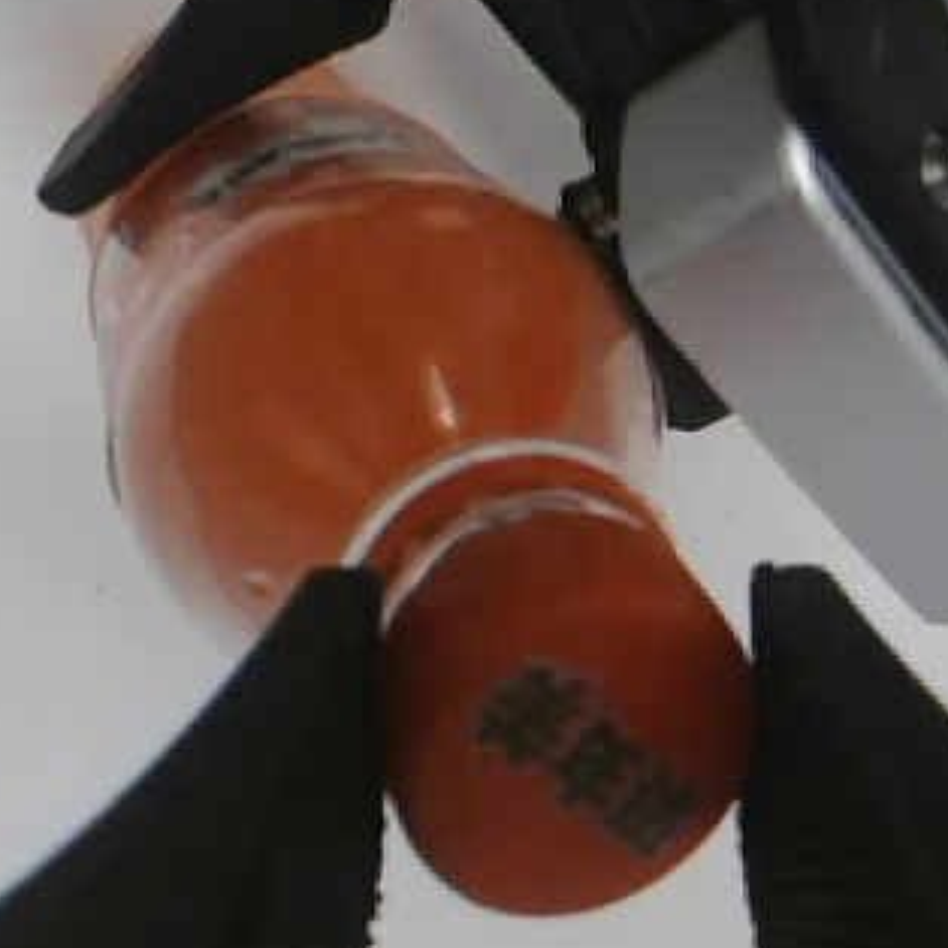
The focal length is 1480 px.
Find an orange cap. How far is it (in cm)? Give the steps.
Position in the image: (569, 686)
Endpoints: (569, 511), (569, 910)
Size in pixels = 910 − 511 = 399 px
Real size ≈ 3.0 cm
Distance = focal length × real size / size in pixels = 1480 × 3.0 / 399 = 11.1 cm
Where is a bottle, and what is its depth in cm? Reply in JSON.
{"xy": [369, 360], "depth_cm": 14.8}
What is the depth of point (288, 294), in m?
0.152
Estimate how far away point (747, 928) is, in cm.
48.6
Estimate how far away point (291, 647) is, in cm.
10.3
